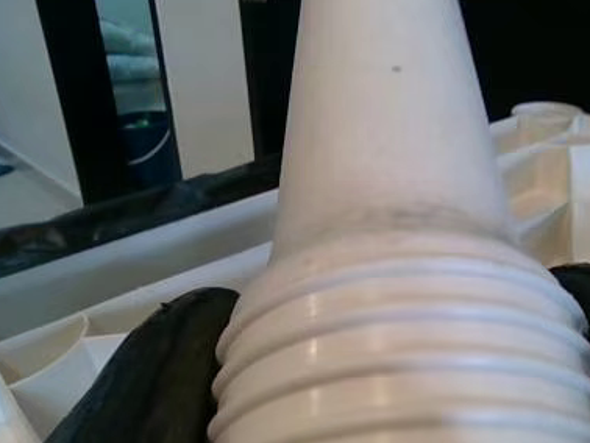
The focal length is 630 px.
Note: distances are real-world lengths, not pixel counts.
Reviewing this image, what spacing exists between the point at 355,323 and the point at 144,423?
23mm

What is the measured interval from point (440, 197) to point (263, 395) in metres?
0.032

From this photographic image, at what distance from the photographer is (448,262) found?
0.064 meters

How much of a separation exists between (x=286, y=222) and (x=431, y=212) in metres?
0.020

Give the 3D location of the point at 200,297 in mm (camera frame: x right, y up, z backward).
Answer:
(-12, -10, -82)

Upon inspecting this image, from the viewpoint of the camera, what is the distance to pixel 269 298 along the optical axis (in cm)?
6.9

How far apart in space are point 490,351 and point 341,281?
1.6cm

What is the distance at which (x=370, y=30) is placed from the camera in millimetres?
96

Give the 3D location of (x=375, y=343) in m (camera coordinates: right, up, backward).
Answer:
(0.008, -0.012, -0.059)

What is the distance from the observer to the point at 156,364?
7.1 cm

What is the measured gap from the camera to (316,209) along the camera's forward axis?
0.080 metres

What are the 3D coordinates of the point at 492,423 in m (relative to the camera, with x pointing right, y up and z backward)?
(0.018, -0.018, -0.055)

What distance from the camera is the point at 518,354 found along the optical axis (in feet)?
0.194

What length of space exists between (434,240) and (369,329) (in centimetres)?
1.3

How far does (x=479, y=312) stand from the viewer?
2.38 inches

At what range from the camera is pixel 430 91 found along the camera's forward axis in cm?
8.8

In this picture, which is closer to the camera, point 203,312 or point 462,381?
point 462,381

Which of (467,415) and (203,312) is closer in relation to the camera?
(467,415)

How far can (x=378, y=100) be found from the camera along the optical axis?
0.087m
